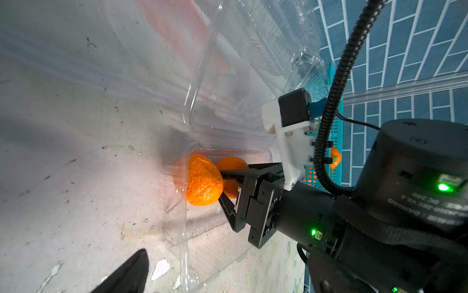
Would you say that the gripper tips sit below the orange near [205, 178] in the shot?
Yes.
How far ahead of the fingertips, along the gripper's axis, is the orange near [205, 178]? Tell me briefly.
The orange near [205, 178] is 7.3 cm ahead.
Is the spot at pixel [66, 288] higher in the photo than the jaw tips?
No.
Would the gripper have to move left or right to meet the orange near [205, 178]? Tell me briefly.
It's left for the orange near [205, 178].
